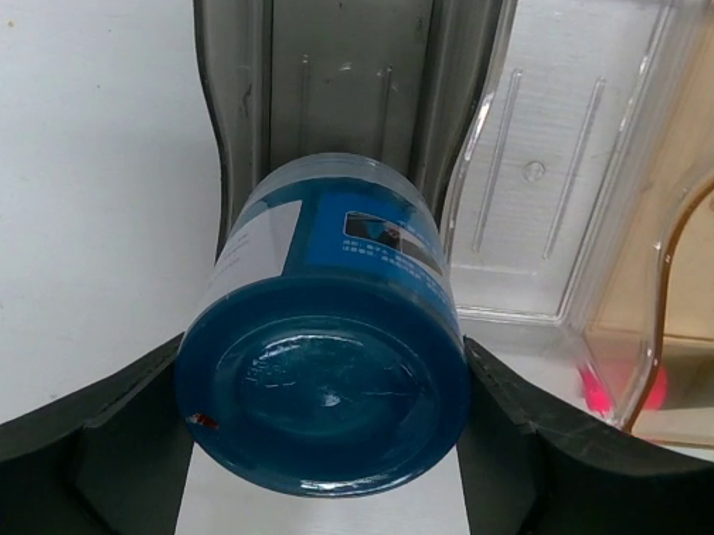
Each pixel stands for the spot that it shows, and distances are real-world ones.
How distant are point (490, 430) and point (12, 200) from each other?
240 mm

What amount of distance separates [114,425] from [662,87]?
223mm

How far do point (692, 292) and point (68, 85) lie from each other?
0.943 feet

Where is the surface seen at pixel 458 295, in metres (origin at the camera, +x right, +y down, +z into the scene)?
(0.048, 0.013, 0.264)

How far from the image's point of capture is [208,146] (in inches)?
9.18

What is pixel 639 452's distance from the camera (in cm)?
7.2

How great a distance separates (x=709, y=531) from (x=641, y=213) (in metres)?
0.221

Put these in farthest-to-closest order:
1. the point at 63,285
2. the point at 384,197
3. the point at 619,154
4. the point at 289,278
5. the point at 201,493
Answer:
1. the point at 201,493
2. the point at 63,285
3. the point at 619,154
4. the point at 384,197
5. the point at 289,278

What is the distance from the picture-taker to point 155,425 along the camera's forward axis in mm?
108

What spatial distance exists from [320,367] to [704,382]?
24.3 cm

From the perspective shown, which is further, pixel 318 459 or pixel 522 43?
pixel 522 43

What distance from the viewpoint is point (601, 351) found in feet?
0.911

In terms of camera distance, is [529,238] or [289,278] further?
[529,238]

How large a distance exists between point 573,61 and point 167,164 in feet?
0.550

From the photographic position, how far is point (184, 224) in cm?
25.1

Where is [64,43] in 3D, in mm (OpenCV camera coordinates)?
(-114, -87, 214)

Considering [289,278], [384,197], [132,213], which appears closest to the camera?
[289,278]

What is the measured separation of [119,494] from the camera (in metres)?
0.091

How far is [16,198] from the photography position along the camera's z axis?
247 millimetres

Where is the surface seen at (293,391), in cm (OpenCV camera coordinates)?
(-1.3, 2.6, 11.7)

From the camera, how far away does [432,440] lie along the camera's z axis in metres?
0.119

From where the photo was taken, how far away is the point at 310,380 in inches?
4.56

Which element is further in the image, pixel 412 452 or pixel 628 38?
pixel 628 38
